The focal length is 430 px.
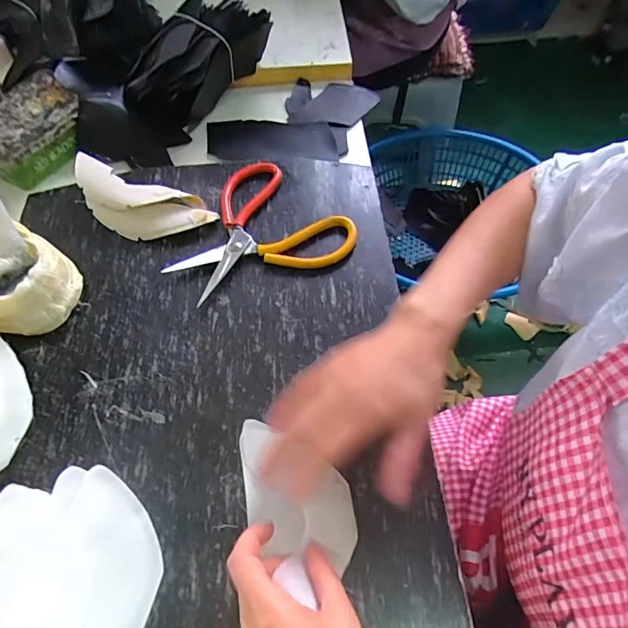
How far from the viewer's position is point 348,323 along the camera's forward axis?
409mm

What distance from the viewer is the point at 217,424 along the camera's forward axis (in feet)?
1.195

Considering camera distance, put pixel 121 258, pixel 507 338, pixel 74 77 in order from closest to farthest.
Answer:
pixel 121 258, pixel 74 77, pixel 507 338

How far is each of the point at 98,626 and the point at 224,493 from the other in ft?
0.367

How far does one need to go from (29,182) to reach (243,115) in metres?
0.274

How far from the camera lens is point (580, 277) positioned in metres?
0.312

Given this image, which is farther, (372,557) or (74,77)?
(74,77)

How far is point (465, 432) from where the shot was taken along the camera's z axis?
0.491 meters

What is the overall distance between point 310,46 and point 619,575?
27.20 inches

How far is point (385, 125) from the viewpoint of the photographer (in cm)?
114.0

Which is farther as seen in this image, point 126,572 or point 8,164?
point 8,164

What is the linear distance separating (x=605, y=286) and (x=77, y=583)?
42.5 cm

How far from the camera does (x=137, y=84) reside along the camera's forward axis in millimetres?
528

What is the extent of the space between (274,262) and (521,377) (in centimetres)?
95.0

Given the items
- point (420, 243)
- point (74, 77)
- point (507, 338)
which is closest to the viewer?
point (74, 77)

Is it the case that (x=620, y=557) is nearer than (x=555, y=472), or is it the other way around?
(x=620, y=557)

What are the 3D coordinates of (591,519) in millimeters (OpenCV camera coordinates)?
(151, 111, 236)

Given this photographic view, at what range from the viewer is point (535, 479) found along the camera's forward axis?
29.4cm

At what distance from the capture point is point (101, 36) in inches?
21.25

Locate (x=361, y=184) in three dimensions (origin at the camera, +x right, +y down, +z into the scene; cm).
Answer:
(5.4, -14.7, 49.5)

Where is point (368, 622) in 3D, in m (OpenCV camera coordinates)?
(0.037, 0.210, 0.297)

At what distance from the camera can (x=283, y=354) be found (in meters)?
0.394

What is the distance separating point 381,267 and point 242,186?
0.613 ft
